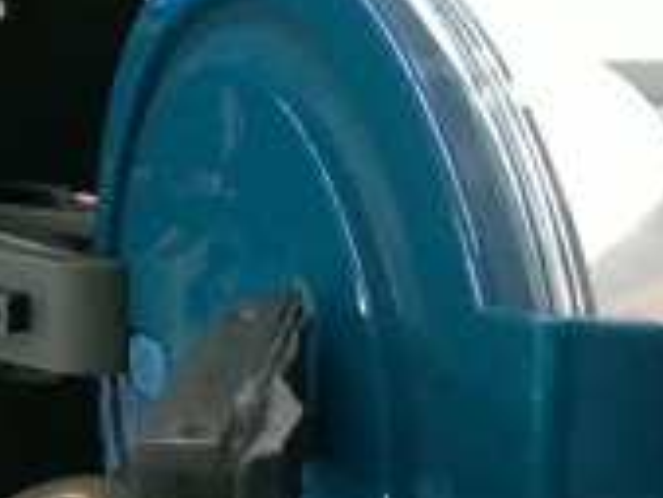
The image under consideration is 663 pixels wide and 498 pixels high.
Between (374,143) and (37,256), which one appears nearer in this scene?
(374,143)

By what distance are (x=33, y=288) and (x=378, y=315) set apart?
0.12m

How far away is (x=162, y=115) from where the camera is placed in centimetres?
16.2

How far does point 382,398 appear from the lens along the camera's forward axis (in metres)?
0.09

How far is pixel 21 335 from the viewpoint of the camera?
0.19m

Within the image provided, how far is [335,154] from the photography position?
96 mm

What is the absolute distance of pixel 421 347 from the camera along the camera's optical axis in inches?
3.24

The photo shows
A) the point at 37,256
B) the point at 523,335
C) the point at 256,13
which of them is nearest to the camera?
the point at 523,335

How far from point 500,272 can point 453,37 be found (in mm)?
27

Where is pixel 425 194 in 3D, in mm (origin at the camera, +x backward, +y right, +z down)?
(-82, 9, -5)

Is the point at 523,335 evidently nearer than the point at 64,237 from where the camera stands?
Yes

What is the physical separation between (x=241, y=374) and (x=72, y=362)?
0.12 meters

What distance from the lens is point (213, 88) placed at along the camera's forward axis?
0.13m

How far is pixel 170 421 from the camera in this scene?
0.227ft

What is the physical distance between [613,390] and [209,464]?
0.109 ft

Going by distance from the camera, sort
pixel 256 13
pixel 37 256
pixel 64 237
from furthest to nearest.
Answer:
pixel 64 237 > pixel 37 256 > pixel 256 13

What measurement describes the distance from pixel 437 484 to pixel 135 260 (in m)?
0.12

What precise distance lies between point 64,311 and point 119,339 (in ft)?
0.04

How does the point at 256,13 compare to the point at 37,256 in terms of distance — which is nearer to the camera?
the point at 256,13

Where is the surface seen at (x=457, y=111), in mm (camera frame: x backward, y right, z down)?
(-83, 12, -13)

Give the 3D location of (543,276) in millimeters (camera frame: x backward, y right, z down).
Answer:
(-79, 20, 3)

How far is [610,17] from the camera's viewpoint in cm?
50.2

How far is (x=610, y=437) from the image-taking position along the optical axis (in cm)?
6.9
